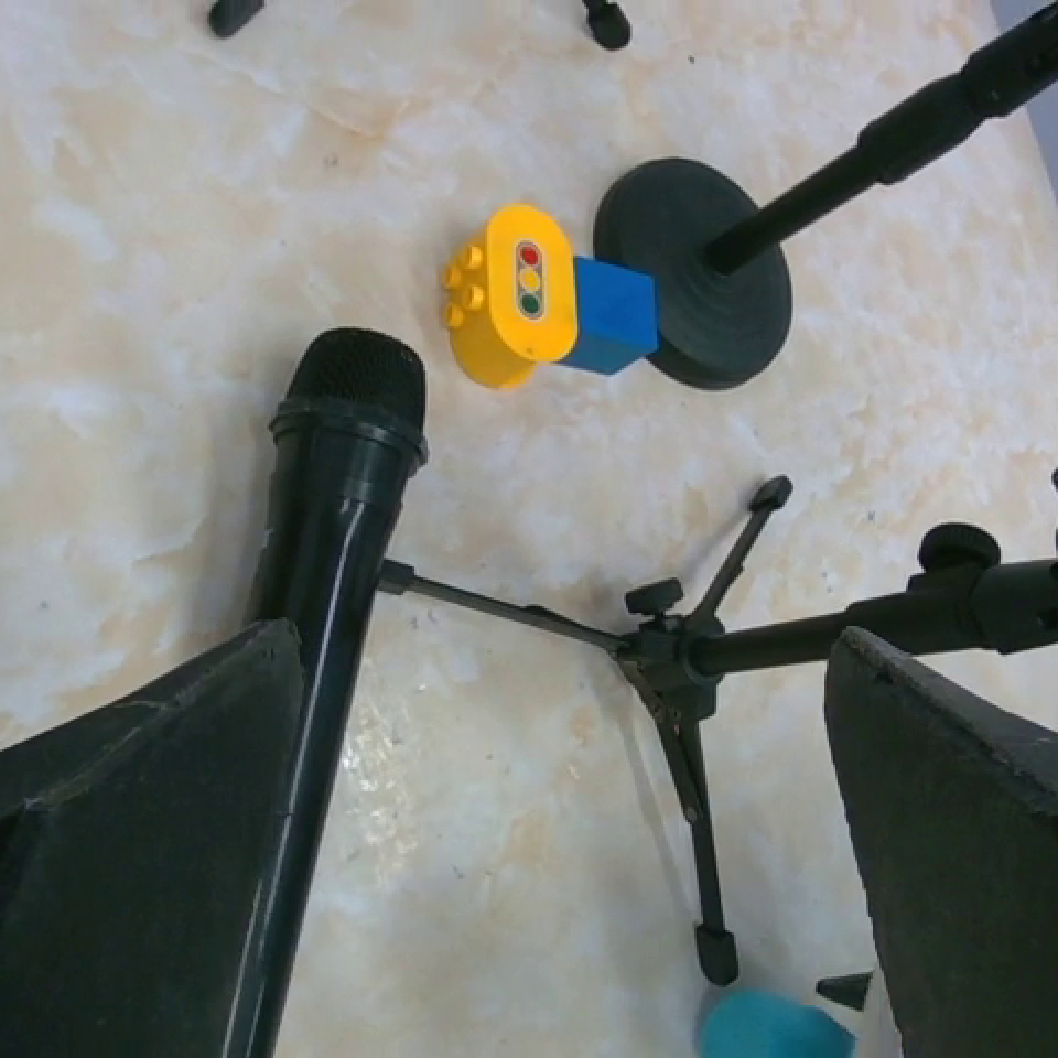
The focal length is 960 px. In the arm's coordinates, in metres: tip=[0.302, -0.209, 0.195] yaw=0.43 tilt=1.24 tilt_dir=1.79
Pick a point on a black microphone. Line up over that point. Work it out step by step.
Black microphone: at (347, 428)
Where the gripper would land: (241, 741)
Gap right in the picture ≈ 0.009 m
Gap up in the picture ≈ 0.088 m
Picture right, in the arm's axes = (cos(yaw), sin(yaw)) = (cos(0.43), sin(0.43)) = (0.909, 0.417)
Picture up, in the arm's axes = (-sin(yaw), cos(yaw)) = (-0.417, 0.909)
Move = gap right × picture right + gap up × picture up = 0.009 × (0.909, 0.417) + 0.088 × (-0.417, 0.909) = (-0.029, 0.084) m
Goal = tip + move = (0.302, -0.209) + (-0.029, 0.084) = (0.273, -0.125) m
Length of the move = √((-0.029)² + 0.084²) = 0.089 m
Lined up before the move (within 0.02 m)? 0.089 ≥ 0.02, so no
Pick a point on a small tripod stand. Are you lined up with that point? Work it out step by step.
Small tripod stand: at (975, 605)
Where the gripper would land: (241, 741)
Gap right in the picture ≈ 0.140 m
Gap up in the picture ≈ 0.030 m
Picture right, in the arm's axes = (cos(yaw), sin(yaw)) = (cos(0.43), sin(0.43)) = (0.909, 0.417)
Picture up, in the arm's axes = (-sin(yaw), cos(yaw)) = (-0.417, 0.909)
Move = gap right × picture right + gap up × picture up = 0.140 × (0.909, 0.417) + 0.030 × (-0.417, 0.909) = (0.115, 0.086) m
Goal = tip + move = (0.302, -0.209) + (0.115, 0.086) = (0.417, -0.123) m
Length of the move = √(0.115² + 0.086²) = 0.144 m
Lined up (within 0.02 m)? 0.144 ≥ 0.02, so no
